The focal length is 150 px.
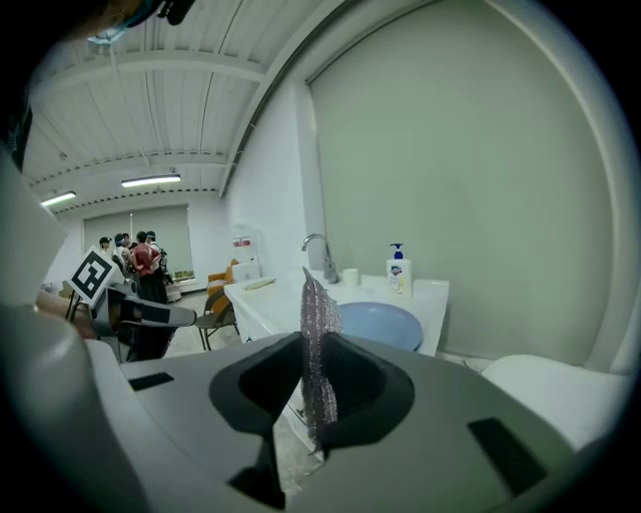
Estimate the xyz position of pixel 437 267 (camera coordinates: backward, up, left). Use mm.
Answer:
(-554, -42, -518)

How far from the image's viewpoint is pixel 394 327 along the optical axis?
12.63 inches

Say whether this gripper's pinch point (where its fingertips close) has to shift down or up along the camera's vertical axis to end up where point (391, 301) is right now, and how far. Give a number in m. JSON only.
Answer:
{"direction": "down", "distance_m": 0.106}

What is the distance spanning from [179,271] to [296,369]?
181.92 inches

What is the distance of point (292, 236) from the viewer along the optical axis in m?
1.11

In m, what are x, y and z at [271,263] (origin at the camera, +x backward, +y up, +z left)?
(-1.483, -0.058, 0.456)

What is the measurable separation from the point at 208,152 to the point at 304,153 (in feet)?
8.14

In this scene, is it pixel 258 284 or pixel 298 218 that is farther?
pixel 298 218

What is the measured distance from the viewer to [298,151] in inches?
36.89

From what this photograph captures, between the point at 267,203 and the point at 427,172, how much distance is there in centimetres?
131.4

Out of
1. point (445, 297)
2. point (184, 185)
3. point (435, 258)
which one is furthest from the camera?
point (184, 185)

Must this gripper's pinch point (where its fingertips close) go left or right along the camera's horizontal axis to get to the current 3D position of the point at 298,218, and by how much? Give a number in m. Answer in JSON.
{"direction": "left", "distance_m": 0.121}

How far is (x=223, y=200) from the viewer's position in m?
3.60

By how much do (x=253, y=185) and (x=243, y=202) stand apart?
1.640 ft

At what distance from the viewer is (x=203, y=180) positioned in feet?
9.64

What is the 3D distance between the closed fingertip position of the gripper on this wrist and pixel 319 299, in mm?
24

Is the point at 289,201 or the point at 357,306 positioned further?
the point at 289,201

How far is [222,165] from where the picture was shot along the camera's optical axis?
237.1 centimetres

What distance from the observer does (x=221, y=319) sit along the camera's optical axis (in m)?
1.10

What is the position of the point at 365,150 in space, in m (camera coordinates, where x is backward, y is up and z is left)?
(-0.736, 0.605, -0.271)

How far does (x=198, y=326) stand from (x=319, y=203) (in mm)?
1436

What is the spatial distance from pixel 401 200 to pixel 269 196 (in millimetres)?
1148

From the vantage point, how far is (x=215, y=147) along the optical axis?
2015 millimetres

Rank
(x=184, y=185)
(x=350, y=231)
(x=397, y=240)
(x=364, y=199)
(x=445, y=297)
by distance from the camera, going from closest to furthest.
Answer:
1. (x=445, y=297)
2. (x=397, y=240)
3. (x=364, y=199)
4. (x=350, y=231)
5. (x=184, y=185)

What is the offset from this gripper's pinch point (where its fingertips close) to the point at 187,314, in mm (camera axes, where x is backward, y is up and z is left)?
(-70, -31, 185)

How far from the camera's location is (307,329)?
3.93 inches
